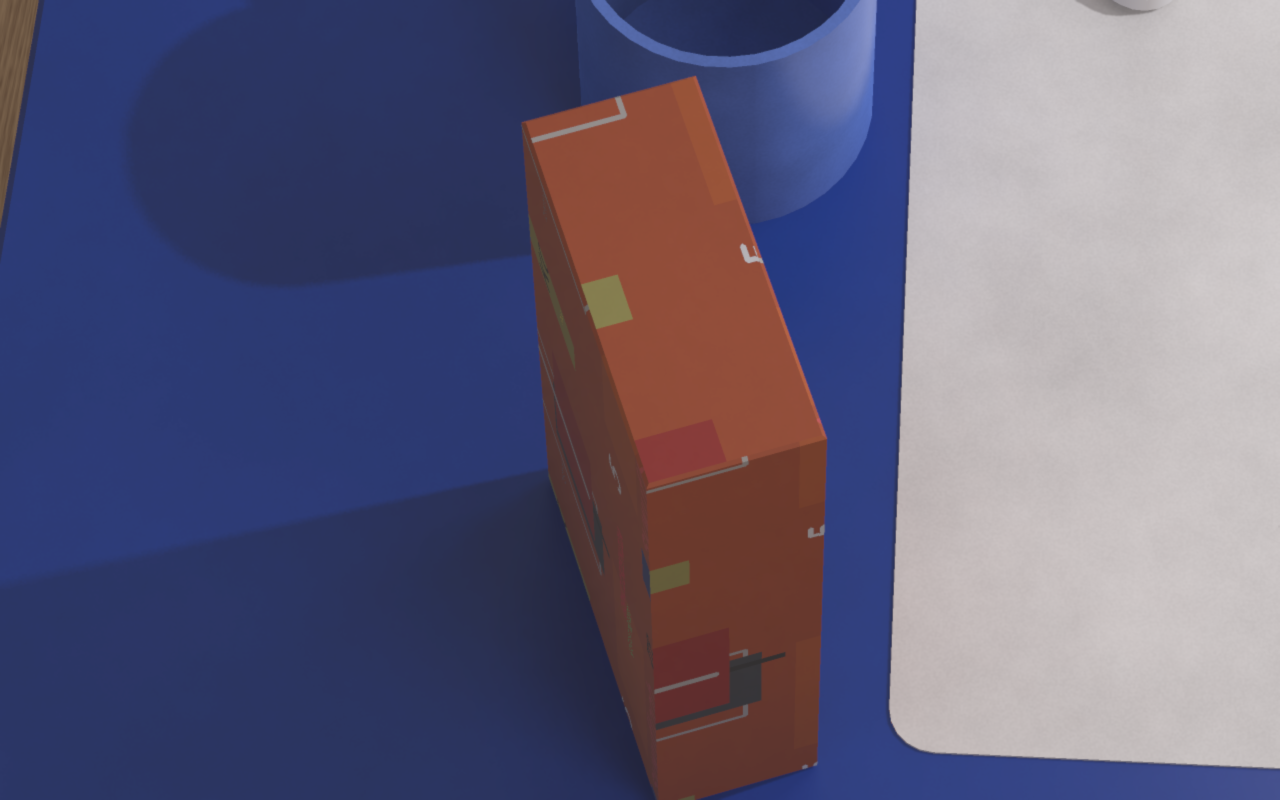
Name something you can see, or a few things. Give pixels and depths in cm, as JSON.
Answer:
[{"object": "box", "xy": [678, 438], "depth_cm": 105.0}]

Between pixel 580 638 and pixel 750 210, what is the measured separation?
0.406ft

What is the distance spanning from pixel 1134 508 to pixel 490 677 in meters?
0.164

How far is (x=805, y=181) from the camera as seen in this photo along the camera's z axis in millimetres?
1262

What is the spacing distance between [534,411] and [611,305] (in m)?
0.184

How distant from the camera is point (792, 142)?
124.2 centimetres

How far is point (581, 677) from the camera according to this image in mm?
1212

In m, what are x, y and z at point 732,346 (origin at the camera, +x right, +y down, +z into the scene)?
(0.020, -0.011, 1.061)

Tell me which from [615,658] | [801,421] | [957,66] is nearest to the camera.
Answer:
[801,421]

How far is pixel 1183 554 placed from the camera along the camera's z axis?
48.20 inches

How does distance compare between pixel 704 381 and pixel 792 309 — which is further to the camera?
pixel 792 309

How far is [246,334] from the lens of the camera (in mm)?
1259

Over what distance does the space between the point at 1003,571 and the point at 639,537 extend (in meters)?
0.167

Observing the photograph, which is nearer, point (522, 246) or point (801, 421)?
point (801, 421)

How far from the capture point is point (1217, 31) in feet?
4.247

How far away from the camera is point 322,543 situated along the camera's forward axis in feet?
4.038

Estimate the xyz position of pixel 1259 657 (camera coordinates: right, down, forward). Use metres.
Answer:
(0.150, 0.062, 1.211)

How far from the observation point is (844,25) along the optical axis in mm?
1212
